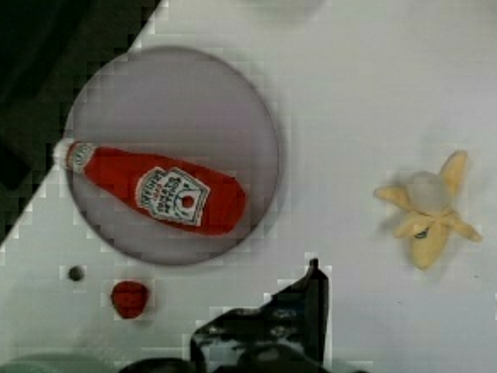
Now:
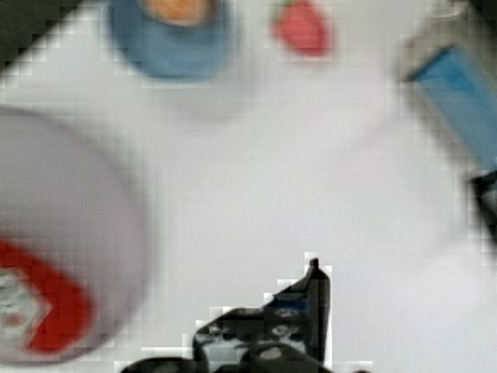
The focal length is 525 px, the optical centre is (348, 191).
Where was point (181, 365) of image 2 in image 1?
on the gripper
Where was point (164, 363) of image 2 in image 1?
on the gripper
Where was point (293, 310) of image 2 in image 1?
on the gripper
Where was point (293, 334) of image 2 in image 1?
on the gripper
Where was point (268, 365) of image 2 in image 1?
on the gripper
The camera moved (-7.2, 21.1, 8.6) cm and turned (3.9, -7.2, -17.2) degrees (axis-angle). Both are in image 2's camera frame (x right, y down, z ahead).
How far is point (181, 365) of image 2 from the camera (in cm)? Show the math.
Same point in image 1: it moves with the camera, so can't triangulate
Depth ≈ 9.8 cm
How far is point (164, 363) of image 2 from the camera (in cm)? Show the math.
Same point in image 1: it moves with the camera, so can't triangulate
Depth ≈ 9.8 cm
